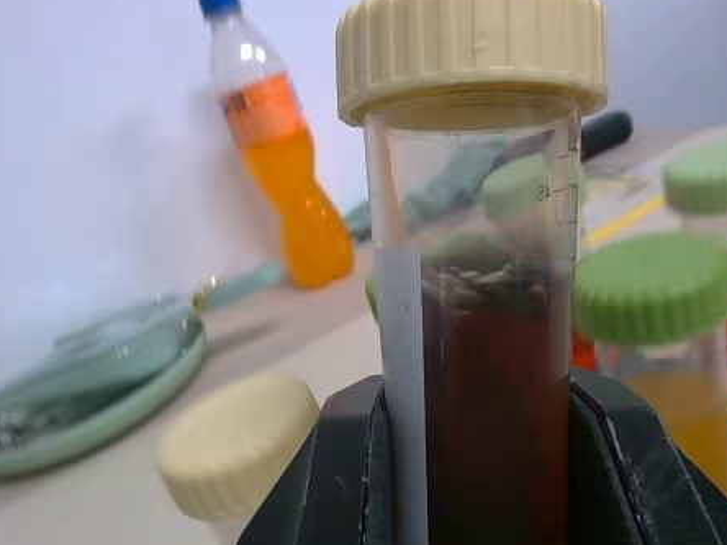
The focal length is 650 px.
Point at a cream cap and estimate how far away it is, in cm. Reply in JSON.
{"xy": [472, 40], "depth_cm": 6.6}
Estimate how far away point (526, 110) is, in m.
0.073
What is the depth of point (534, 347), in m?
0.076
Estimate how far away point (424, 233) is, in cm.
7.6
